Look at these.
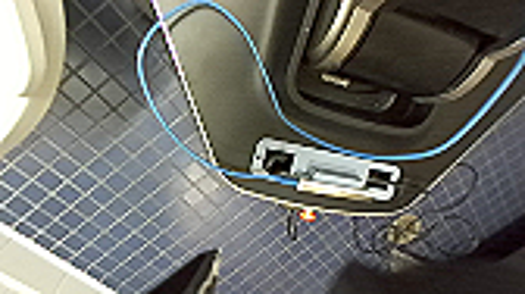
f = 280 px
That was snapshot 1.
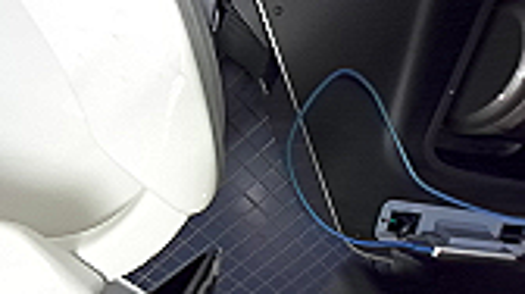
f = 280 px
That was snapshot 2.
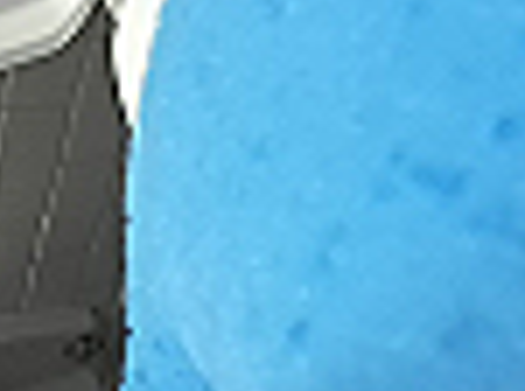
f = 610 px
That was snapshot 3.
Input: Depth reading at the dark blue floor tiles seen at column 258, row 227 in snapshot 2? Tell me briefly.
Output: Roughly 75.0 cm from the viewpoint.
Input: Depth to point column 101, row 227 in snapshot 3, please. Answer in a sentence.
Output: It's roughly 81.1 cm from the lens.
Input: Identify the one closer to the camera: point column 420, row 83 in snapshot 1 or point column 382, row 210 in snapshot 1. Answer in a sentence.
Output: Point column 420, row 83 in snapshot 1 is nearer the lens.
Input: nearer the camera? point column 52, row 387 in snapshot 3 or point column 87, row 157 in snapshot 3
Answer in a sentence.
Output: Pretty sure it's point column 87, row 157 in snapshot 3.
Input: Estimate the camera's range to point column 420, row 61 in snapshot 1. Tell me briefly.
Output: Around 28.3 cm.
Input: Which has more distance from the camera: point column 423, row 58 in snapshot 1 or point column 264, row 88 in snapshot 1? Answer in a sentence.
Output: That would be point column 264, row 88 in snapshot 1.
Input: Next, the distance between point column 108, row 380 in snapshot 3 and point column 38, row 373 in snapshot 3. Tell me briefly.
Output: 12.9 cm
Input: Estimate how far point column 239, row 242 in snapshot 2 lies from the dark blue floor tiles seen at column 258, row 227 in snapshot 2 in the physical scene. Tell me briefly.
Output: Roughly 6.9 cm in a straight line.
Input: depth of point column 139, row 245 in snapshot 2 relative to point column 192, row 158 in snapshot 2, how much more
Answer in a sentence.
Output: It's 5.1 cm farther away.
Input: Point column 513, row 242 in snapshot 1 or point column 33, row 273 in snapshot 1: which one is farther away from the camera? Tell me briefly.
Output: Point column 513, row 242 in snapshot 1, by depth.
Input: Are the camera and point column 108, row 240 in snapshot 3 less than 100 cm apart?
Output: Yes.
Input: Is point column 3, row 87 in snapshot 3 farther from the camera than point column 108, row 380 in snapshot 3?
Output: No.
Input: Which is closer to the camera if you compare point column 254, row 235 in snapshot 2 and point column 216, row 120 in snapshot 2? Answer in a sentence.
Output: Point column 216, row 120 in snapshot 2 is nearer the lens.
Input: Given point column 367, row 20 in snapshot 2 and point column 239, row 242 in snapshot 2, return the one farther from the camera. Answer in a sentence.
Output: I think point column 239, row 242 in snapshot 2.
